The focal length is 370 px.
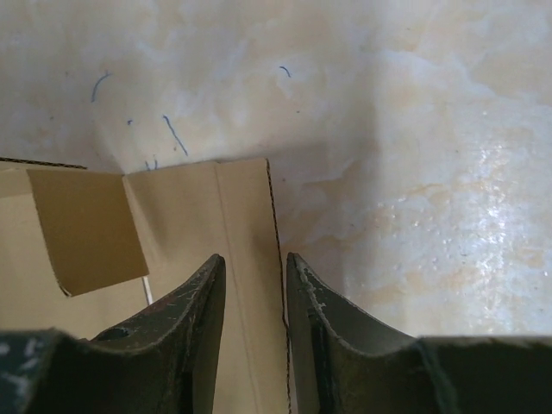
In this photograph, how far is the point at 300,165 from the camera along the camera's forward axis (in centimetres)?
17.6

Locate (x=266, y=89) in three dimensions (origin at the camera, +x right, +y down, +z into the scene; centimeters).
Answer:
(-0.5, -5.5, 17.4)

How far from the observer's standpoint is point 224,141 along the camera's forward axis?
186 millimetres

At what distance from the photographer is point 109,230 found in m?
0.187

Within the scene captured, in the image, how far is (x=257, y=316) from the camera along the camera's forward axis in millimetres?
198

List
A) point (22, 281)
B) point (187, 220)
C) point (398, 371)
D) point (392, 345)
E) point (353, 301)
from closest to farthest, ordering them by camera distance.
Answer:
point (398, 371), point (392, 345), point (353, 301), point (187, 220), point (22, 281)

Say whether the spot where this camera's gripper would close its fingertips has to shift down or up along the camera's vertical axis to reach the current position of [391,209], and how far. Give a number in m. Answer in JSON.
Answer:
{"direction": "up", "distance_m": 0.020}

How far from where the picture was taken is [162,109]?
0.193 m

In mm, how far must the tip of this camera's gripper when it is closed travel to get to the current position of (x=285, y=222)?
40

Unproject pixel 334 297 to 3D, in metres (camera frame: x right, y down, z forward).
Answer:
(0.015, 0.024, 0.099)

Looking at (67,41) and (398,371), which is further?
(67,41)

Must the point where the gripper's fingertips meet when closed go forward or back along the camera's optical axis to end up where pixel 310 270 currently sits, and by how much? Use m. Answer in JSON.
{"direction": "back", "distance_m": 0.026}

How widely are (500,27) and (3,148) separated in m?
0.278

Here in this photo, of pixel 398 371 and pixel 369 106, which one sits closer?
pixel 398 371

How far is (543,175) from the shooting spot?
0.147m

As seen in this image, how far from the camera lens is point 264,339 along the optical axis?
20.0cm

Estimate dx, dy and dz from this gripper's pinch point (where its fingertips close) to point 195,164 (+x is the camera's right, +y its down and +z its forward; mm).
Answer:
(-34, -44, 45)

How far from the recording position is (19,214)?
0.239 metres

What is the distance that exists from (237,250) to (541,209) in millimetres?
135

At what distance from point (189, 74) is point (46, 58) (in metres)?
0.095

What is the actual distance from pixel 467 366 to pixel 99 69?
0.221 m

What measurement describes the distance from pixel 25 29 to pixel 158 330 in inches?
8.81

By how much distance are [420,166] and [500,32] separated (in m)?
0.057

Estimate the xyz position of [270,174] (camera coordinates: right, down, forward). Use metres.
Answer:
(-0.003, -0.016, 0.182)

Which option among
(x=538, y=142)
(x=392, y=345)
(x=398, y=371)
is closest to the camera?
(x=398, y=371)

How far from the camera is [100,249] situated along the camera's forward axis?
0.180 metres
